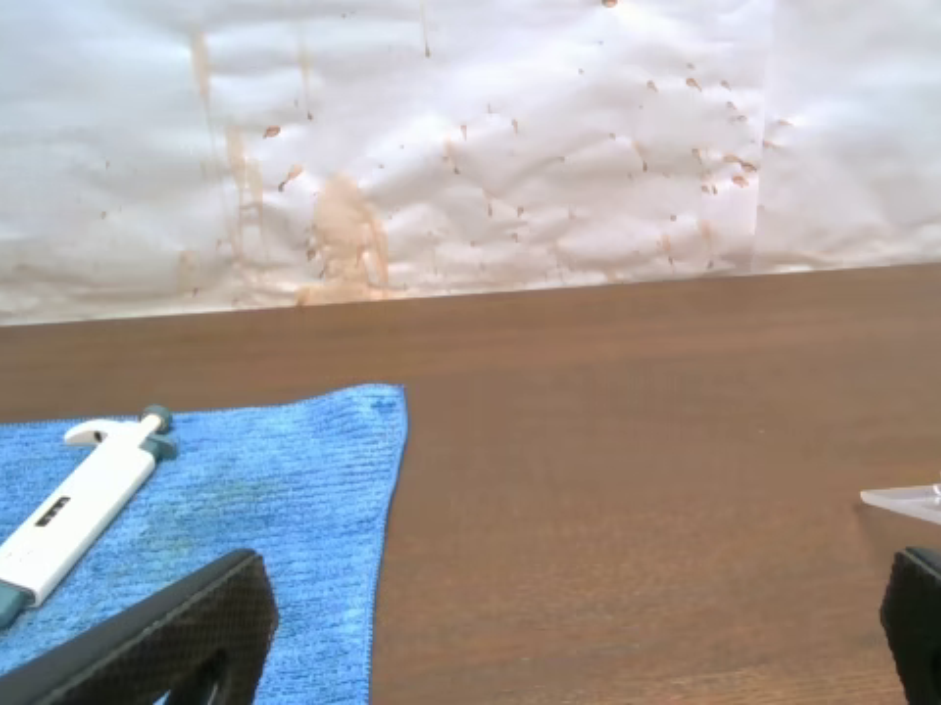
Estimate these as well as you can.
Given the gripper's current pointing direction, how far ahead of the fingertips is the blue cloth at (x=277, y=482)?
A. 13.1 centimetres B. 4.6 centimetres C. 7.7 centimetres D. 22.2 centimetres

D

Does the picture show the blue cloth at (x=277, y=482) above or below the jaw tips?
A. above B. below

A

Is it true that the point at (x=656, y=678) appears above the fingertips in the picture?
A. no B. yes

A

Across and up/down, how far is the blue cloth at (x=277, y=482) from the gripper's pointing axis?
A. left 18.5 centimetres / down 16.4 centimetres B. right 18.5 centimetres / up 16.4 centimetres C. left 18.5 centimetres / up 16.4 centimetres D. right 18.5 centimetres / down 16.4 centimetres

A

